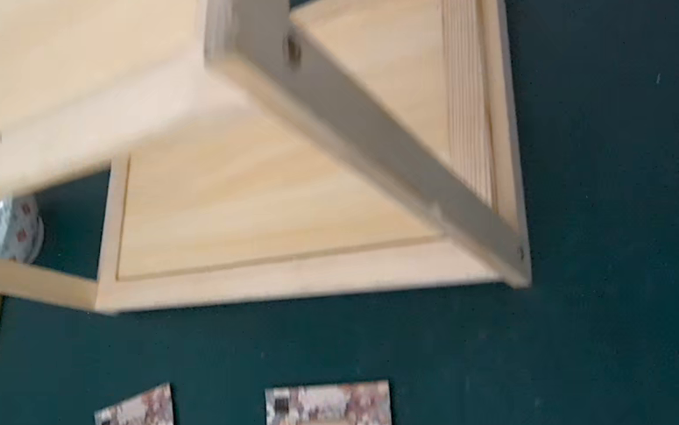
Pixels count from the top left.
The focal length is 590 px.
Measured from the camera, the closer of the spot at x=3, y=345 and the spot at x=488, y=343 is the spot at x=488, y=343.
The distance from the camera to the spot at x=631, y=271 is 12 inches.
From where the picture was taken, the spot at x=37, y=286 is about 15 inches away.
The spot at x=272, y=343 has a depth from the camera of 15 inches.
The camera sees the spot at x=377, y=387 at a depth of 13 inches.
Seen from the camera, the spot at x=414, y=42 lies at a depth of 14 inches.
